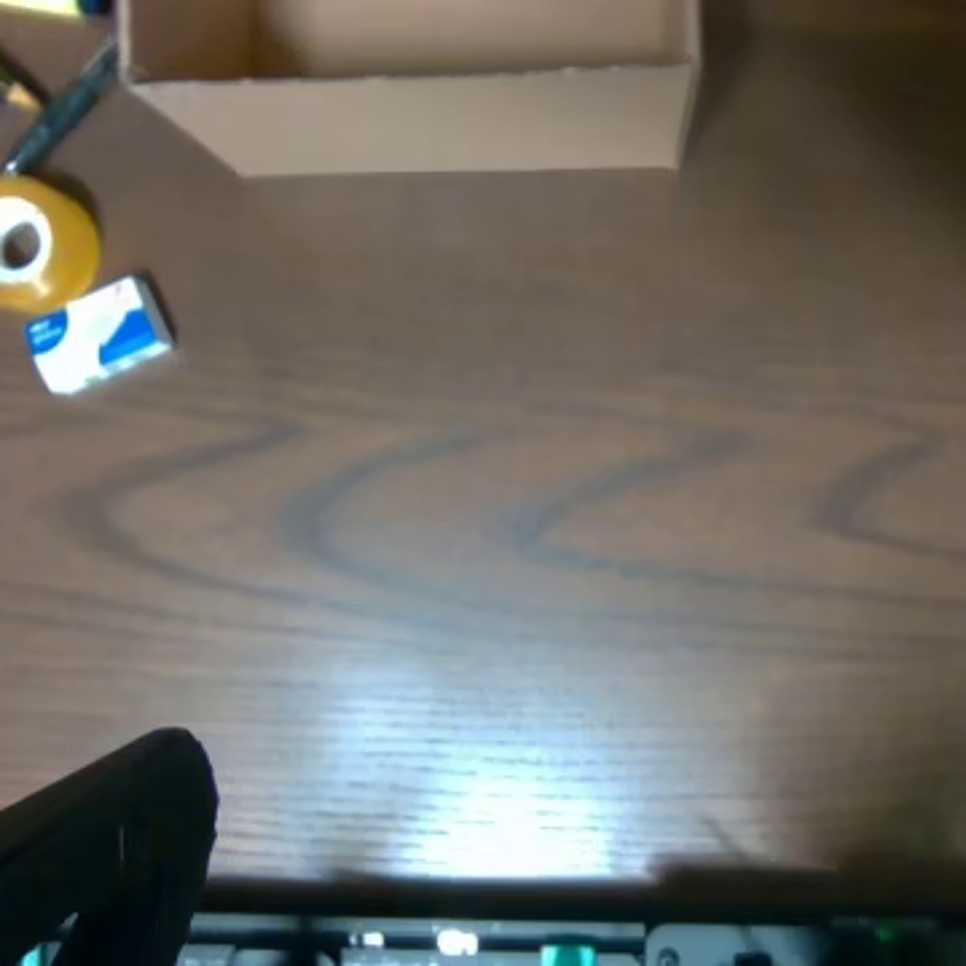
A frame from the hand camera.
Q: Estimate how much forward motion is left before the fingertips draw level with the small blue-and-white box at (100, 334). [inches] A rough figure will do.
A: 11
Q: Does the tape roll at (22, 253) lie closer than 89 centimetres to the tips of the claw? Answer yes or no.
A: Yes
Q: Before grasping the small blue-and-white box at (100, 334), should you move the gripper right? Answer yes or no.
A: No
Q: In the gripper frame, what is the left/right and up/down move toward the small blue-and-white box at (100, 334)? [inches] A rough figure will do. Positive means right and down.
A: [-9, 1]
